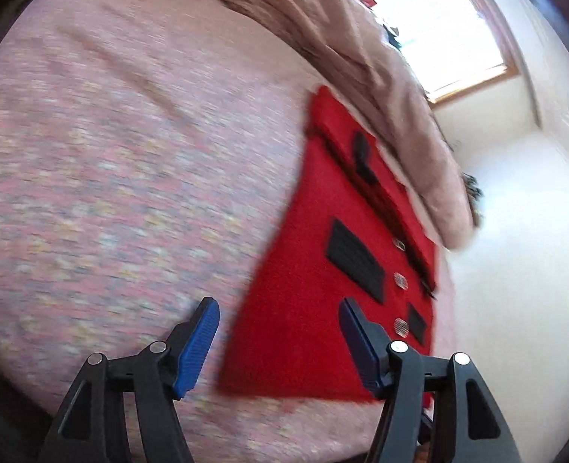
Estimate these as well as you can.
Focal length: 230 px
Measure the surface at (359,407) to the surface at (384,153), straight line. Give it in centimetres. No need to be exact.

53

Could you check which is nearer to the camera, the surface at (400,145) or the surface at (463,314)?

surface at (400,145)

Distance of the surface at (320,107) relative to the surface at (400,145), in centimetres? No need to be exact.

36

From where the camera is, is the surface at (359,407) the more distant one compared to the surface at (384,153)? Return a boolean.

False

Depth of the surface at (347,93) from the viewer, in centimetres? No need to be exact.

44

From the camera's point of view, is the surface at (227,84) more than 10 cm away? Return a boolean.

True

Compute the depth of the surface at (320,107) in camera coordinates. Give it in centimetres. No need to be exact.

28

